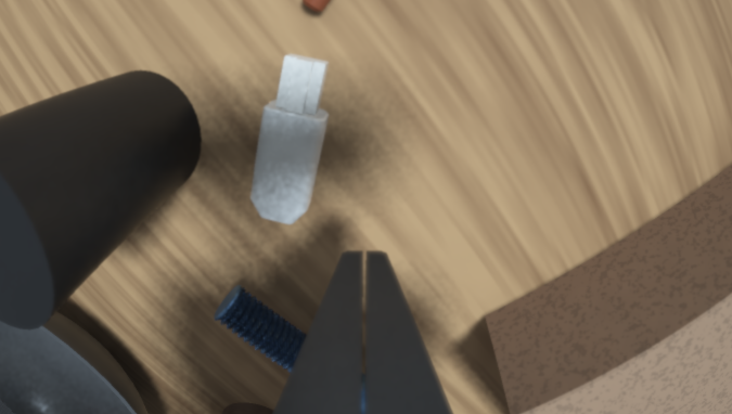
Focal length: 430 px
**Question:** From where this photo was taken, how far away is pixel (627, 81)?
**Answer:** 116 mm

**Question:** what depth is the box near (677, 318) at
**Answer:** 99 mm

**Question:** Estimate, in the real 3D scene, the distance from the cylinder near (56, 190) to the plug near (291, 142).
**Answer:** 65 mm

